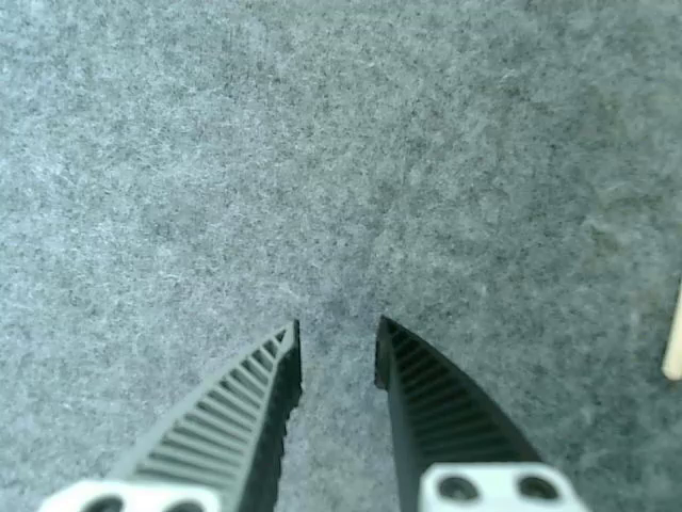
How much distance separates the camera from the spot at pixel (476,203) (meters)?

0.155 m

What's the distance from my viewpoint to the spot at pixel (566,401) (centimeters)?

15.0 cm

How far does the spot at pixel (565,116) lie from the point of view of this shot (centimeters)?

15.5 cm

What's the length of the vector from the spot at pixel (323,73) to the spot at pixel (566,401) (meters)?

0.130 m

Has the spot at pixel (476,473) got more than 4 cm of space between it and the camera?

Yes

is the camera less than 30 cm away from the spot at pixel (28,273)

Yes

